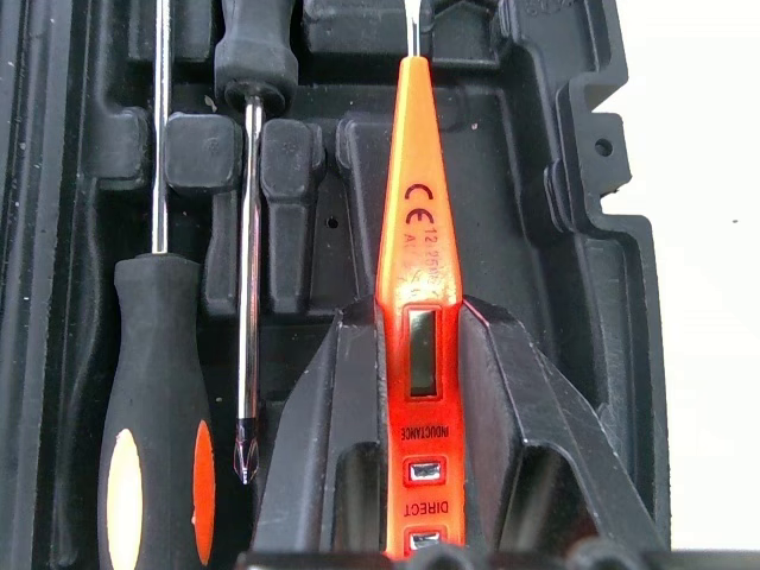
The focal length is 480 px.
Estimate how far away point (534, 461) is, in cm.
6.1
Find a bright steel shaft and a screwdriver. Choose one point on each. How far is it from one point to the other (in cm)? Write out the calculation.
Bright steel shaft: pixel (246, 448), depth ≈ 10.8 cm
Screwdriver: pixel (418, 296), depth ≈ 9.1 cm
Gap across the image ≈ 5.2 cm
Depth gap = 10.8 - 9.1 = 1.7 cm
Total distance = √(gap across the image² + depth gap²) = √(5.2² + 1.7²) = 5.5 cm
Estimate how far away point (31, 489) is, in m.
0.095
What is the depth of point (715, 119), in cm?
15.9
